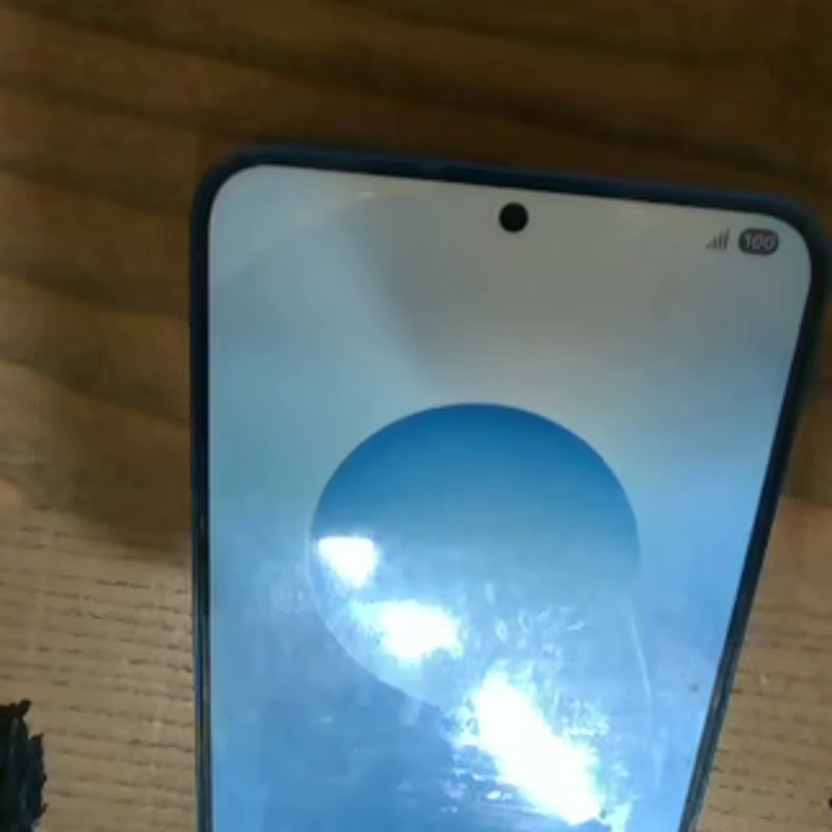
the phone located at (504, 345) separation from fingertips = 1.9 inches.
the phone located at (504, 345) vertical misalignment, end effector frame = Up 1.6 inches.
